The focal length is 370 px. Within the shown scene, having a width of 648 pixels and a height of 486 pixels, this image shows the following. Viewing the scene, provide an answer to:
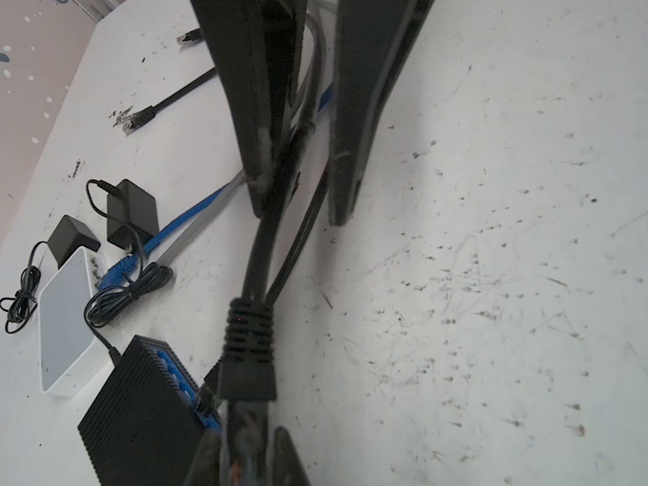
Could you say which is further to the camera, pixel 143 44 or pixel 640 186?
pixel 143 44

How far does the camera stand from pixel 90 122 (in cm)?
44.4

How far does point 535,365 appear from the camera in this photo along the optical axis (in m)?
0.158

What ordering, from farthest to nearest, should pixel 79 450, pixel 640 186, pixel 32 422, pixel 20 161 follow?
pixel 20 161 → pixel 32 422 → pixel 79 450 → pixel 640 186

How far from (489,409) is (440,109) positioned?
0.139 m

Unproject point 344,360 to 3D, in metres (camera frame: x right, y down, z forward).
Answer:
(0.008, 0.052, 0.186)

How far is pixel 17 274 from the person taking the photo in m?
0.381

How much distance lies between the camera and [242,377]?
8.7cm

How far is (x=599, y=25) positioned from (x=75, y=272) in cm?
36.6

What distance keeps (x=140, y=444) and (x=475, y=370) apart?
0.543 ft

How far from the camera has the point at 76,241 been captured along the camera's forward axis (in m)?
0.302

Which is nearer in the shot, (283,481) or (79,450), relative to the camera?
(283,481)

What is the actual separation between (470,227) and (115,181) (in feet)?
1.091

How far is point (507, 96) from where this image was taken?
20.5 centimetres

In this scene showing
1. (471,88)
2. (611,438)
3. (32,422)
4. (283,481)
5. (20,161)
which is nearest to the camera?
(283,481)

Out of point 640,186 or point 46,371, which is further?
point 46,371

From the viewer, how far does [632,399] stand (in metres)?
0.146

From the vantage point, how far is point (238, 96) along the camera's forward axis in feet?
0.305

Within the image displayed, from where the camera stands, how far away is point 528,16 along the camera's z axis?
217 millimetres

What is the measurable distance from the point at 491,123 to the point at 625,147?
0.049m

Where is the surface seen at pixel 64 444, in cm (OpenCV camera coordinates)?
(-19.2, 14.1, 24.4)

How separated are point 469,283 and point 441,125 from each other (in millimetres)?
83

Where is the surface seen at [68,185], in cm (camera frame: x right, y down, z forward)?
(-31.7, -6.7, 40.5)
